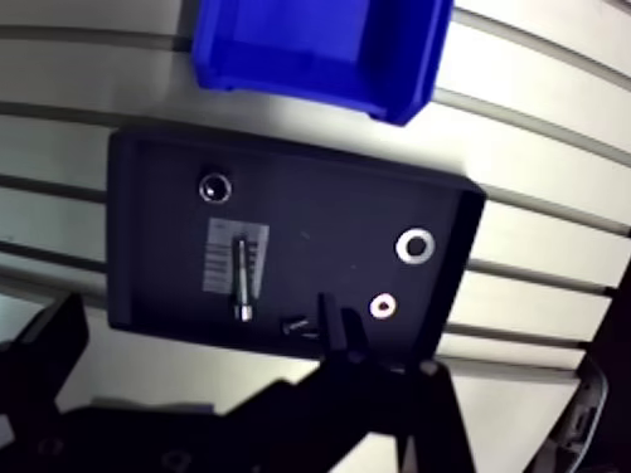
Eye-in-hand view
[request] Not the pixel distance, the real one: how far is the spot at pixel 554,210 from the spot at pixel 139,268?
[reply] 27.9cm
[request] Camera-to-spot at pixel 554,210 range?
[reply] 30.2cm
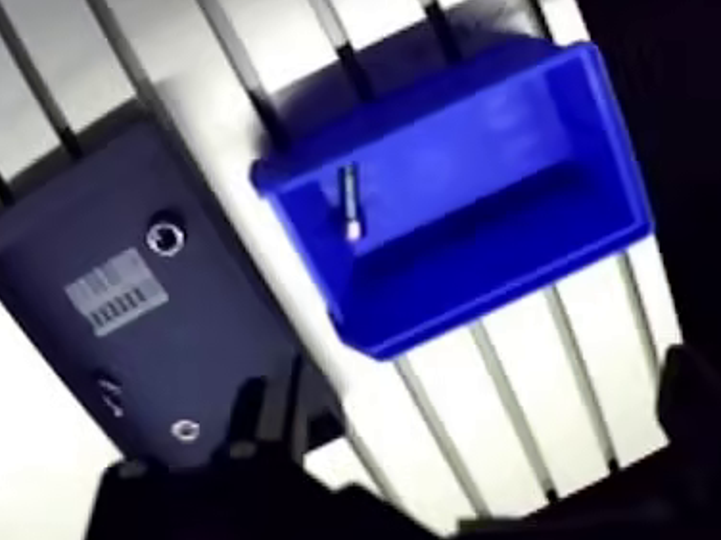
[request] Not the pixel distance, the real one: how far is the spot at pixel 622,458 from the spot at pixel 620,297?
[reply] 13.3cm
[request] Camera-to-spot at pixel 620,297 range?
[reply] 44.1cm
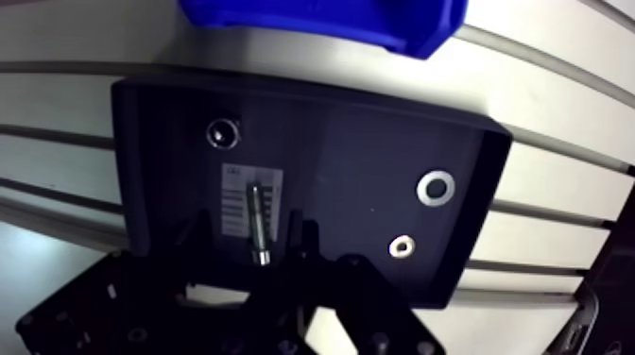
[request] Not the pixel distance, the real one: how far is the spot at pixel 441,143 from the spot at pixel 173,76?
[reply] 15.1cm
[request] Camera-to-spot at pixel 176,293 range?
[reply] 11.3cm
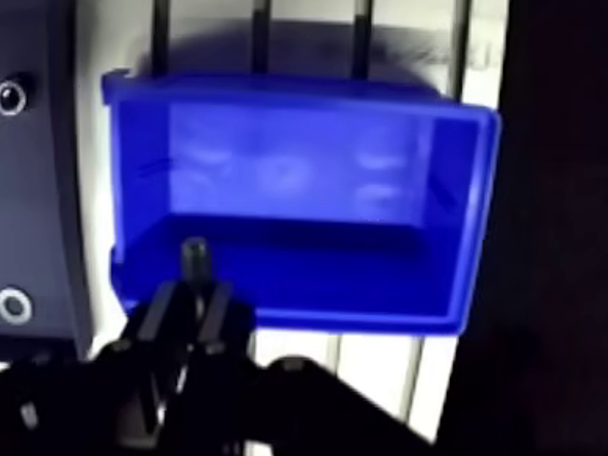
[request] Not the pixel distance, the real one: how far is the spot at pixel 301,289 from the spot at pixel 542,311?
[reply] 131.8cm
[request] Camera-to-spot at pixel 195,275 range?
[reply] 17.2cm
